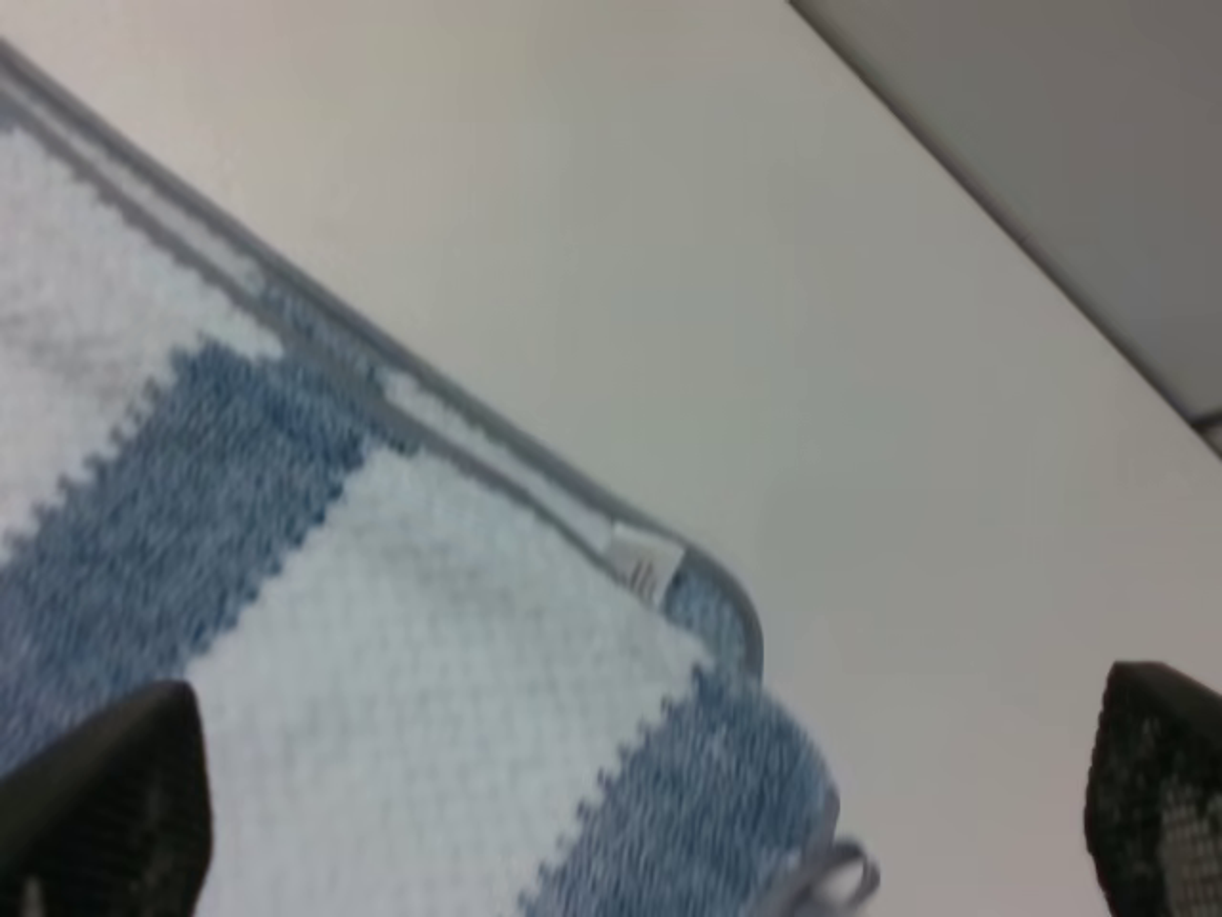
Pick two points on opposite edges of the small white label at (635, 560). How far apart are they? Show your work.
Actual size ≈ 2.0 cm
Endpoints: (608, 548), (672, 578)
Apparent size = √((672 - 608)² + (578 - 548)²) = 71 px
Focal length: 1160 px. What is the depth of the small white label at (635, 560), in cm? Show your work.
Distance = focal length × actual size / apparent size = 1160 × 2.0 / 71 = 32.7 cm
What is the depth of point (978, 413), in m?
0.377
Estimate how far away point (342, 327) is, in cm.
32.2
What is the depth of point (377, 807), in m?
0.275
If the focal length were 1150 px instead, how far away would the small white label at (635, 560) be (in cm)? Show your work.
Distance = focal length × actual size / apparent size = 1150 × 2.0 / 71 = 32.4 cm
